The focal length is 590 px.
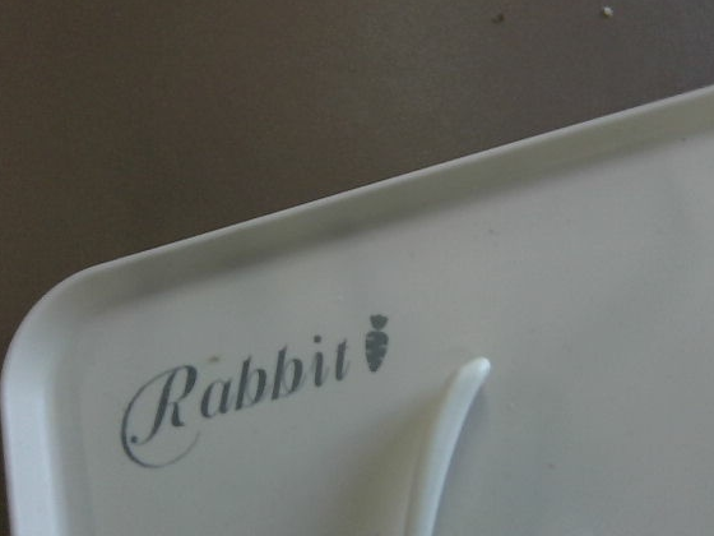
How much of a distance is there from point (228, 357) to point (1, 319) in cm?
8.2

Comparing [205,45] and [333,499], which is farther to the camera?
[205,45]

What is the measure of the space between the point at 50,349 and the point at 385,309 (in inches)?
4.15

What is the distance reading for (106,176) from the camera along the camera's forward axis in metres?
0.209

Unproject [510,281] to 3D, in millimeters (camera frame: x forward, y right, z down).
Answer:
(181, 47, 4)

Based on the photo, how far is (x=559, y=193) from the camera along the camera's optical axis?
7.34 inches

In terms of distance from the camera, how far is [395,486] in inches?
6.63

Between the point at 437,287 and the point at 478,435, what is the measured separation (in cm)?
4.5

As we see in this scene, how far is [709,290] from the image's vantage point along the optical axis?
173mm

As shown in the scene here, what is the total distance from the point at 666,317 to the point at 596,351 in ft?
0.076

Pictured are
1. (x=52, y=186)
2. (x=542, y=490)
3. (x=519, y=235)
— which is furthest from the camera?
(x=52, y=186)

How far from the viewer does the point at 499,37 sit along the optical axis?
8.14 inches

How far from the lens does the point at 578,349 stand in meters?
0.173

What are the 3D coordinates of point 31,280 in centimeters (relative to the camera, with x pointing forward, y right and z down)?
(20.1, -11.1, 0.4)

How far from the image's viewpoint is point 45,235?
206mm

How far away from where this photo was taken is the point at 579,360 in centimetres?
17.2

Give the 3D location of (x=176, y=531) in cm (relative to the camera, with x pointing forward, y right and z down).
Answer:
(17.2, -5.2, 7.6)

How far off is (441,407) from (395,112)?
0.328 ft

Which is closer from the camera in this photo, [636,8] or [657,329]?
[657,329]

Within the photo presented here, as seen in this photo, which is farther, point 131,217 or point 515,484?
point 131,217

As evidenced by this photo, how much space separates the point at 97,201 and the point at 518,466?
0.534ft

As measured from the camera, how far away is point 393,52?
8.27 inches

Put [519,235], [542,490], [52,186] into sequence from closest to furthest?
[542,490] → [519,235] → [52,186]
